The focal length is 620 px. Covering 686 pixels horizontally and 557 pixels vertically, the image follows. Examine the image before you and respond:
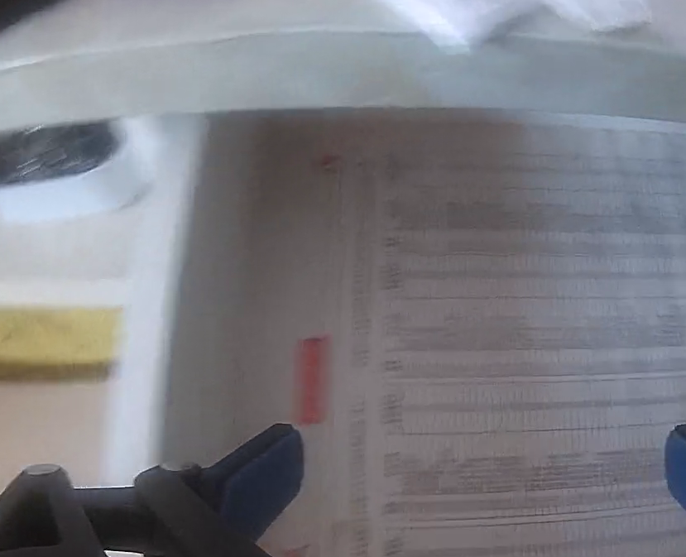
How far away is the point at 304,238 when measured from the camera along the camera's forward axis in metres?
0.288

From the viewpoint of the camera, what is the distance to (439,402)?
253mm

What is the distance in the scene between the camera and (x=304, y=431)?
0.252 meters

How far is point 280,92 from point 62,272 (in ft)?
0.669

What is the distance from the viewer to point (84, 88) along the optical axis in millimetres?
163

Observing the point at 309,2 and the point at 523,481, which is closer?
the point at 309,2

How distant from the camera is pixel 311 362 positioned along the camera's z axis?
0.866 ft

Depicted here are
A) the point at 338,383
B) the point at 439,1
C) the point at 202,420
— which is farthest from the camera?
the point at 338,383

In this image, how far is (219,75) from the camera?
6.36 inches

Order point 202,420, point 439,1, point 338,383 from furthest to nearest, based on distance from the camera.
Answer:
point 338,383, point 202,420, point 439,1

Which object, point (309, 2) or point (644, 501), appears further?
point (644, 501)

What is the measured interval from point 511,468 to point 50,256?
0.838 feet

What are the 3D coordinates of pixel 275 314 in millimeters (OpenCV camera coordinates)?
(-30, 16, 274)

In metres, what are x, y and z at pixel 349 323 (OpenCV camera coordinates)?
(0.003, 0.019, 0.270)

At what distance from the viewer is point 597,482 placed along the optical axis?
0.760 feet

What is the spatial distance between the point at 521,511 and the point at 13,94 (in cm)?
23.6

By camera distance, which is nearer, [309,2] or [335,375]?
[309,2]

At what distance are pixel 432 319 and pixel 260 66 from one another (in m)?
0.146

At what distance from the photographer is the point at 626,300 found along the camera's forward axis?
26.3 cm

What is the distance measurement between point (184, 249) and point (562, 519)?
0.178 meters

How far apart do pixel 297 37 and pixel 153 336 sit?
9.9cm

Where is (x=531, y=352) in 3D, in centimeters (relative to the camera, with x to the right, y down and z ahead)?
(8.1, 3.2, 25.7)

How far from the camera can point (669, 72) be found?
149 mm
